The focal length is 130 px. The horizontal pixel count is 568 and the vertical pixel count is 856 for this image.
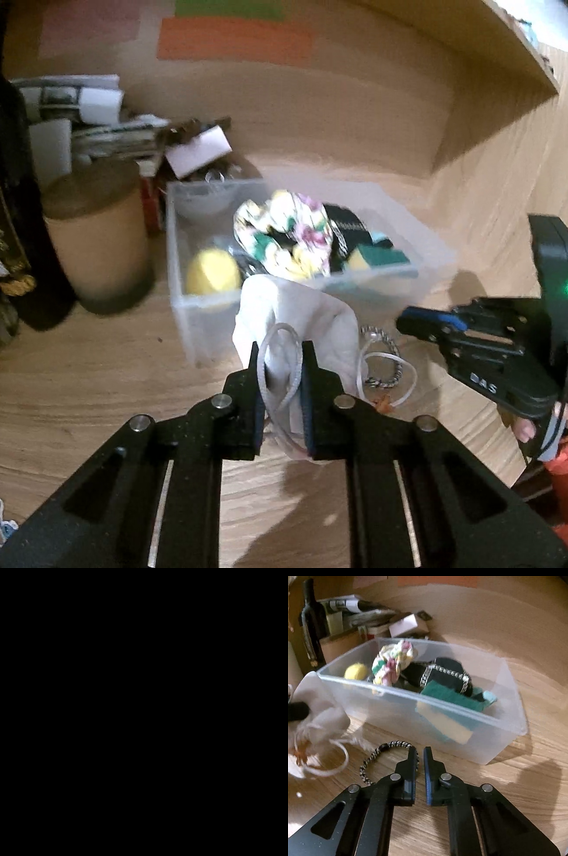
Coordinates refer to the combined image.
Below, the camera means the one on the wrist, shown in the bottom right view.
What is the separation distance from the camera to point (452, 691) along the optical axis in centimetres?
13.5

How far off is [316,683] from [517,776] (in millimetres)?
242

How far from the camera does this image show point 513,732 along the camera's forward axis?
3.31 inches

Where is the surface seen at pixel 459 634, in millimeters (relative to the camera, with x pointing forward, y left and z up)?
(273, -81, 199)

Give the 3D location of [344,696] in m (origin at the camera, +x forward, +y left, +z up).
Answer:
(0.140, 0.103, 0.025)

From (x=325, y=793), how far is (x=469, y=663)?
28.1 centimetres

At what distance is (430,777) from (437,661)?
147 mm

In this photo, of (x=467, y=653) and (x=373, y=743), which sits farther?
(x=467, y=653)

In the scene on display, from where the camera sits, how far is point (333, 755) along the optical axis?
13.3cm

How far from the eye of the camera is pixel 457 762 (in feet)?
0.46

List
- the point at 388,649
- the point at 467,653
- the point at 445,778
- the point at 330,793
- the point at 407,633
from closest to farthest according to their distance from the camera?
the point at 445,778 < the point at 330,793 < the point at 388,649 < the point at 467,653 < the point at 407,633

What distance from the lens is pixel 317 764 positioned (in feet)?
0.39

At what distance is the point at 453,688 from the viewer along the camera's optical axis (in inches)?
5.84

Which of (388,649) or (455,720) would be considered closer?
(455,720)

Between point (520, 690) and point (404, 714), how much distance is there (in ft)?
0.92

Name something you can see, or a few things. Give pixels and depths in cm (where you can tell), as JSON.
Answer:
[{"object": "yellow ball", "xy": [356, 672], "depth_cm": 16.5}, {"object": "braided bracelet", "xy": [378, 752]}, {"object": "pouch", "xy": [320, 709], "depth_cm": 9.6}, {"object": "floral cloth", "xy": [394, 662], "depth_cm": 14.0}, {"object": "bin", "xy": [504, 727], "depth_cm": 8.6}]

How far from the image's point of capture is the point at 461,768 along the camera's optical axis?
13.5cm

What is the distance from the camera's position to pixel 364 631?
237 mm
